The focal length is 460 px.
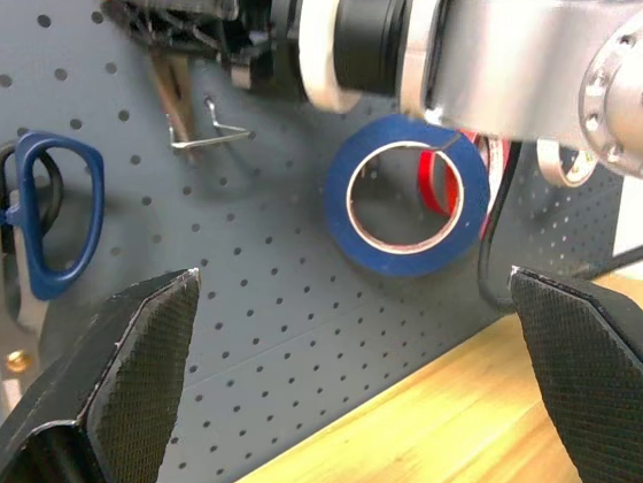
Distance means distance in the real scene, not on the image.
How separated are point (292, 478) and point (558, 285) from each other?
0.32 meters

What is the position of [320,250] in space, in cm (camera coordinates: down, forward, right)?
(0.7, 35.7, -0.1)

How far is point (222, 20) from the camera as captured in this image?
0.17 metres

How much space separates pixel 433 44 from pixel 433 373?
34.8 centimetres

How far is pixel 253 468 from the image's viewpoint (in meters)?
0.38

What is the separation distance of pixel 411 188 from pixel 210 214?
0.557 feet

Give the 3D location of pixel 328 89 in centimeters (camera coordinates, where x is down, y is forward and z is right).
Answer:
(-6.2, 18.4, 0.3)

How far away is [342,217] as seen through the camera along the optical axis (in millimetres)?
322

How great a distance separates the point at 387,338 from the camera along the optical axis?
0.44 metres

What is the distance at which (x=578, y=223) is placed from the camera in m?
0.58

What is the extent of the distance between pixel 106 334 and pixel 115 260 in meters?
0.21

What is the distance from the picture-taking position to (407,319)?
17.62 inches

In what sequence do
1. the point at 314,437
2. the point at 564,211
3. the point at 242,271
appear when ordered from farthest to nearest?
the point at 564,211
the point at 314,437
the point at 242,271

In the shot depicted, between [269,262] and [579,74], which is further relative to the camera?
[269,262]

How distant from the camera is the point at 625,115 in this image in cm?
13.8

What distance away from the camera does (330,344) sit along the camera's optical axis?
0.40m

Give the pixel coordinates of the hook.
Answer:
[212, 137]
